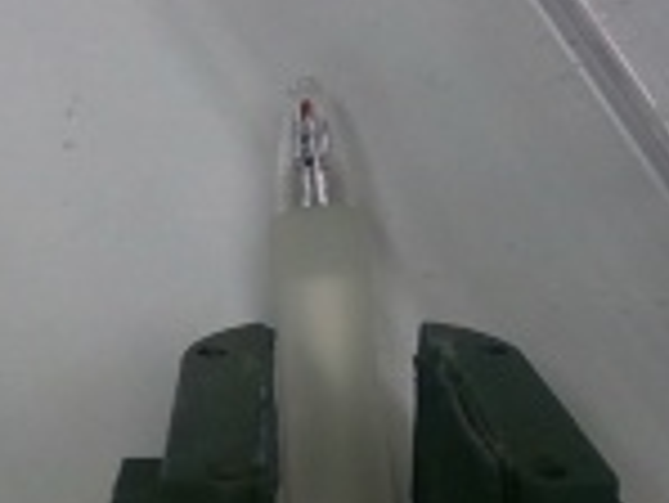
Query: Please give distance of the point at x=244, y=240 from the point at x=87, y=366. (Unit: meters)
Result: About 0.024 m, straight-line.
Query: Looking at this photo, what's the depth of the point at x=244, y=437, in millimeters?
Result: That's 77 mm.
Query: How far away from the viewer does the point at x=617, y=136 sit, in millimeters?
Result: About 123 mm from the camera.
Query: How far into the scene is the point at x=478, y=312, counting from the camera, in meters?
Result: 0.118 m, roughly.
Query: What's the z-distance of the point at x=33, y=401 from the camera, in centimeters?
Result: It's roughly 11.2 cm from the lens.
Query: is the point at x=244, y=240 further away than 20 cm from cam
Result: no
